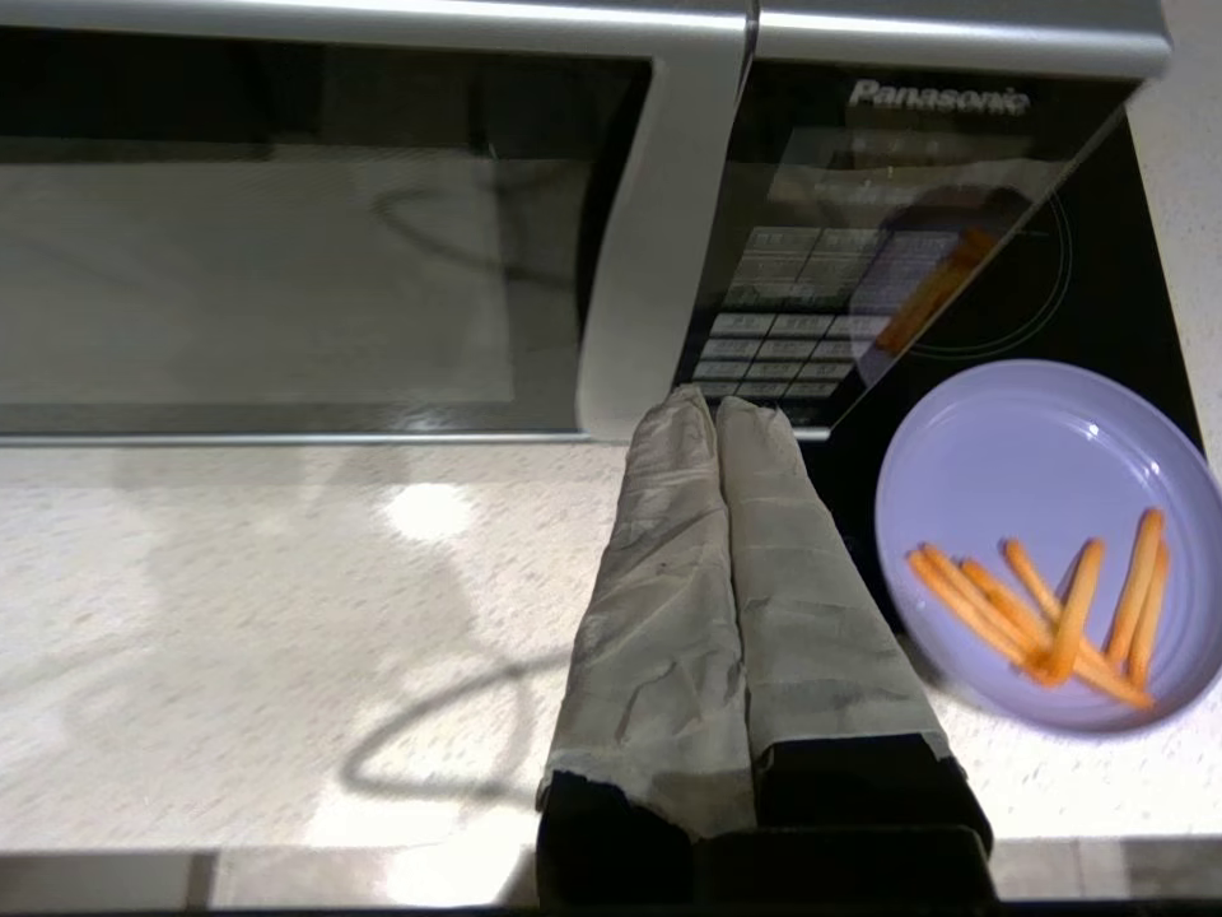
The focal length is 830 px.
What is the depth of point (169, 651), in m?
0.397
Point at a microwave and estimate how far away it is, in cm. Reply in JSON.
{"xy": [215, 220], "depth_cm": 25.0}
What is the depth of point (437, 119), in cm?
21.3
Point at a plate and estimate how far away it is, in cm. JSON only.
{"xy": [1035, 454], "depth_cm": 46.2}
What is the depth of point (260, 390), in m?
0.364
